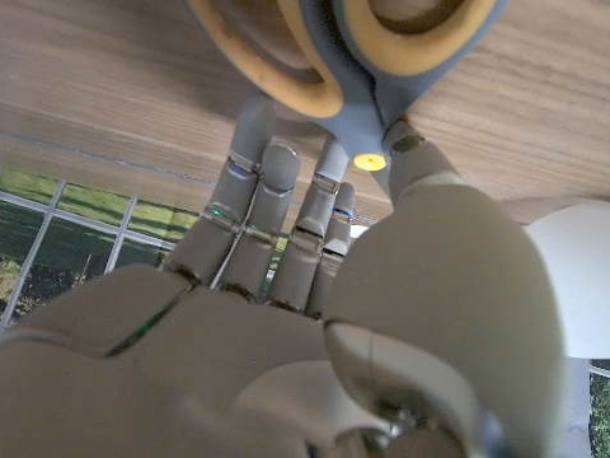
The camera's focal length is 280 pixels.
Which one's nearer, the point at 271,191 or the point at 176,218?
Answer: the point at 271,191
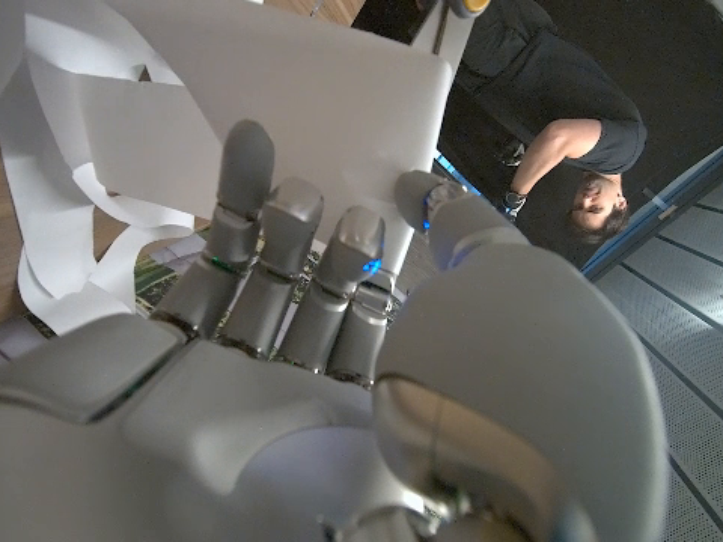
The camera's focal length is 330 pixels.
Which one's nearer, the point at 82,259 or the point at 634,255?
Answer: the point at 82,259
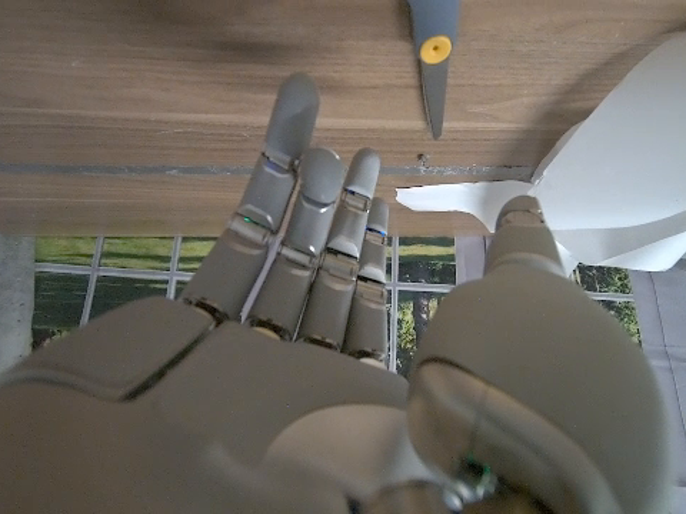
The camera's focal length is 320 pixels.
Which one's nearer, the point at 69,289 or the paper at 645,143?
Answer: the paper at 645,143
